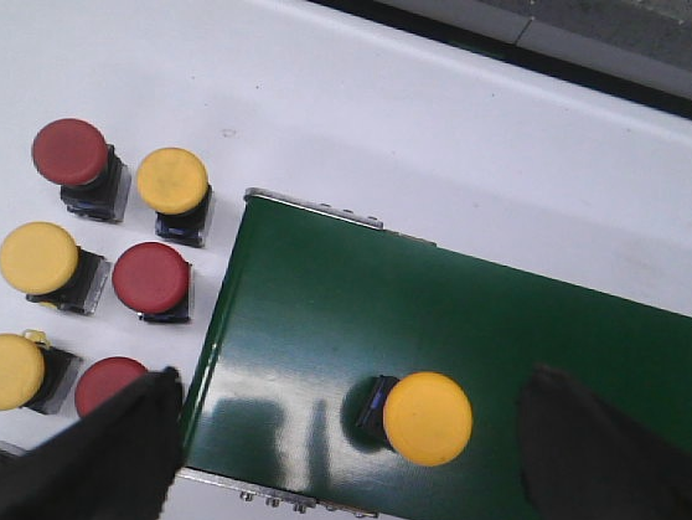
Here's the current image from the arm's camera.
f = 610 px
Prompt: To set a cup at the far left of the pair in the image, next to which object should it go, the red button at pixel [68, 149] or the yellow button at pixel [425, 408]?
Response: the red button

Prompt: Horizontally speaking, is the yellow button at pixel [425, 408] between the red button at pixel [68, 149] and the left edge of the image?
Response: no

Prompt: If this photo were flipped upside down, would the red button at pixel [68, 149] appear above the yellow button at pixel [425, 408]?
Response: no

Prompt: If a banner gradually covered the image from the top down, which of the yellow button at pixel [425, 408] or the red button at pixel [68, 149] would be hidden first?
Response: the red button

